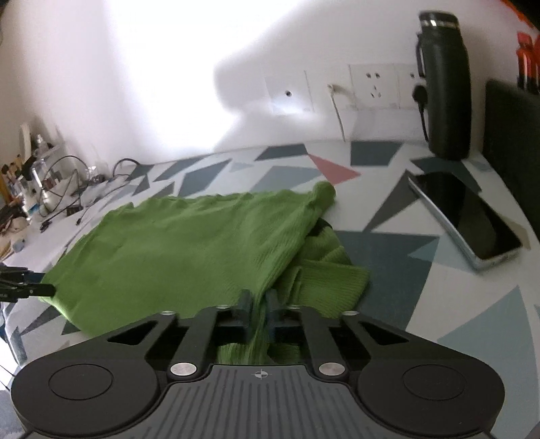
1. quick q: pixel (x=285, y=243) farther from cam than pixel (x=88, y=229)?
No.
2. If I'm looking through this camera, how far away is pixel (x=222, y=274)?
Approx. 8.6 inches.
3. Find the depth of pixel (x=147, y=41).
Approx. 17.0 inches.
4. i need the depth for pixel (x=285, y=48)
Approx. 15.1 inches.
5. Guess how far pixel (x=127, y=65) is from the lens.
Approx. 19.4 inches.
